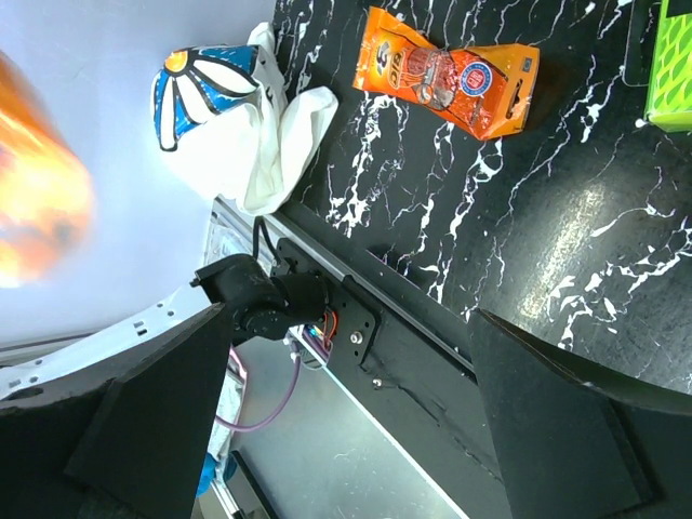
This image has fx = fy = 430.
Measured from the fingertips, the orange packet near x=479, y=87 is twenty-six centimetres away.
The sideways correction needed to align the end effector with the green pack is seventeen centimetres to the right.
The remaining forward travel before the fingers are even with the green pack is thirteen centimetres.
